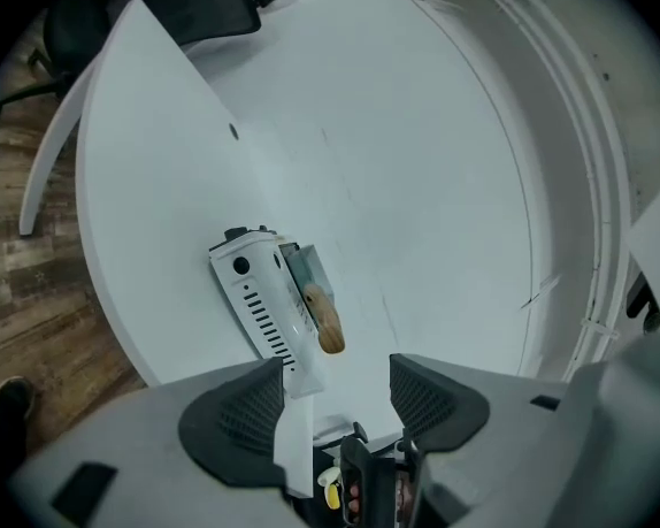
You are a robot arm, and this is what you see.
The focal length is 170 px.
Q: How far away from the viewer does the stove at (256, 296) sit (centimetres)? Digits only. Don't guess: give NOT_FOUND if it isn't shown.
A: 22.0
